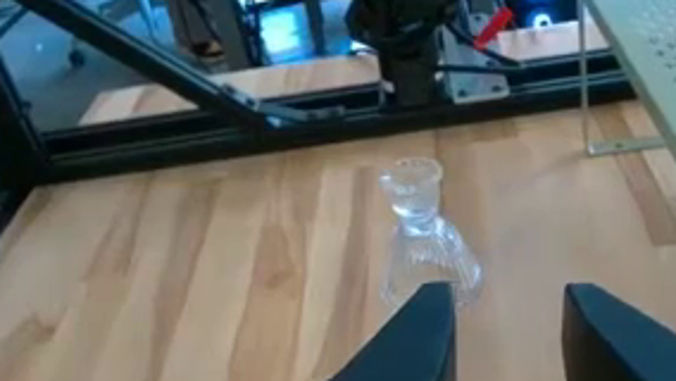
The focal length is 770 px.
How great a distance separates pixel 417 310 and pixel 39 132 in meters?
0.722

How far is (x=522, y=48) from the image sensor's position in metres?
0.750

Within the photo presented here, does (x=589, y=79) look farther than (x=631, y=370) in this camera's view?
Yes

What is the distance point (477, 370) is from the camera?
449 mm

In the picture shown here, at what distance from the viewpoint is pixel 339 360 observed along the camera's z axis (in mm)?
484

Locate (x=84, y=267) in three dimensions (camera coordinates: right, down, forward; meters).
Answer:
(-0.192, 0.060, 0.629)

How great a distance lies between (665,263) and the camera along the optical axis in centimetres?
48.5

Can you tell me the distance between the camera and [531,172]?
0.605m

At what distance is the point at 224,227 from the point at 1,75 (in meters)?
0.241

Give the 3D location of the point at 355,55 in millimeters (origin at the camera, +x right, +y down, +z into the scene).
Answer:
(22, -144, 836)

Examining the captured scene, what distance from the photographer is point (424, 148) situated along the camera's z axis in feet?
2.203

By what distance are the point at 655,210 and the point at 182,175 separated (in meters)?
0.412

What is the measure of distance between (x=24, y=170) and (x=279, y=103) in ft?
0.769

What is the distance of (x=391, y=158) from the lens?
669 mm

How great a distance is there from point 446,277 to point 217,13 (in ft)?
4.886

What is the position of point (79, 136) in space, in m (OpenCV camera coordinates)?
(-0.241, -0.051, 0.775)

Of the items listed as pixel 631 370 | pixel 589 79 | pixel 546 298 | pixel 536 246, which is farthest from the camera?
pixel 589 79

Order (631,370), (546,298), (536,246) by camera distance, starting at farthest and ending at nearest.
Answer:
(536,246) > (546,298) > (631,370)

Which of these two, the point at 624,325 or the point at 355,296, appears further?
the point at 355,296

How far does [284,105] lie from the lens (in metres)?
0.748

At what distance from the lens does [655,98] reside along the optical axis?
0.370 meters

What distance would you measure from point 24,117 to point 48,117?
0.393 ft

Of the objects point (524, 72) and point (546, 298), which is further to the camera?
point (524, 72)
